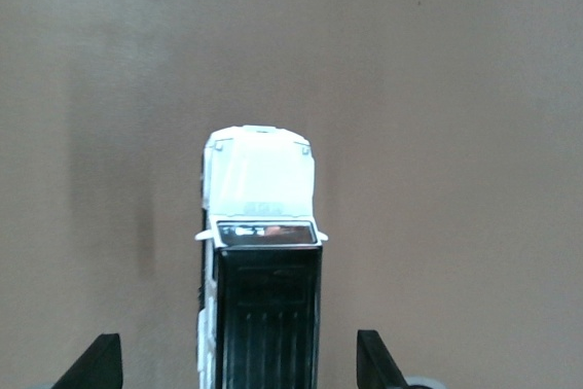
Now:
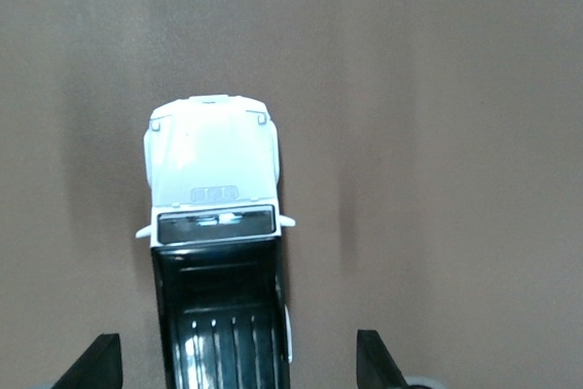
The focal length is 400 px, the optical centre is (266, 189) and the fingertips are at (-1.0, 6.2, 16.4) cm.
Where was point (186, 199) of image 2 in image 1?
[240, 210]
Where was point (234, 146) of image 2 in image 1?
[282, 170]
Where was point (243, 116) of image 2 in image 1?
[291, 146]
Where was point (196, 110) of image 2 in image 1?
[253, 137]
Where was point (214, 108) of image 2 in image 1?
[267, 137]
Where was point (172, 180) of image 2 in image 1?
[230, 193]
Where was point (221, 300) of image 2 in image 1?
[271, 297]
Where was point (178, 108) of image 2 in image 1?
[237, 134]
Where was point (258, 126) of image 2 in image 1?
[302, 155]
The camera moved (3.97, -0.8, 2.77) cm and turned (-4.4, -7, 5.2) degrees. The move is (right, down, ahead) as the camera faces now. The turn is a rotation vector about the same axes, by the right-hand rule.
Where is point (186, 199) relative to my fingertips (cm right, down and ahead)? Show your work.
Match in image 1: (240, 210)
Lens distortion: small
With the camera's turn undone = (240, 210) rotated by (4.4, 7, -5.2) degrees = (290, 179)
Disparity in x = 290 − 186 = 104 px
Pixels from centre = 290 − 266 = 24 px
Depth = (focal length × move right − pixels from centre × move ahead) ÷ disparity = (400 × 3.97 − 24 × 2.77) ÷ 104 = (1588 − 66.48) ÷ 104 = 1521.52 ÷ 104 = 14.6 cm
Right of the camera = (x − centre x) × depth ÷ focal length = (186 − 266) × 14.6 ÷ 400 = -2.9 cm
Down from the camera = (y − centre y) × depth ÷ focal length = (199 − 189) × 14.6 ÷ 400 = 0.4 cm
From the fingertips = (right, down, depth) − fingertips = (-2.9, 0.4, 14.6) − (-1.0, 6.2, 16.4) = (-1.9, -5.8, -1.8) cm
If I closed now, would that point be between the fingertips? no
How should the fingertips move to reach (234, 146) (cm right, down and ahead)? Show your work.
Match in image 1: (282, 170)
Lens distortion: small
With the camera's turn undone = (282, 170) rotated by (4.4, 7, -5.2) degrees = (328, 135)
Disparity in x = 328 − 234 = 94 px
Pixels from centre = 328 − 266 = 62 px
Depth = (focal length × move right − pixels from centre × move ahead) ÷ disparity = (400 × 3.97 − 62 × 2.77) ÷ 94 = (1588 − 171.74) ÷ 94 = 1416.26 ÷ 94 = 15.1 cm
Right of the camera = (x − centre x) × depth ÷ focal length = (234 − 266) × 15.1 ÷ 400 = -1.2 cm
Down from the camera = (y − centre y) × depth ÷ focal length = (146 − 189) × 15.1 ÷ 400 = -1.6 cm
From the fingertips = (right, down, depth) − fingertips = (-1.2, -1.6, 15.1) − (-1.0, 6.2, 16.4) = (-0.2, -7.8, -1.3) cm
If I closed now, would that point be between the fingertips? no
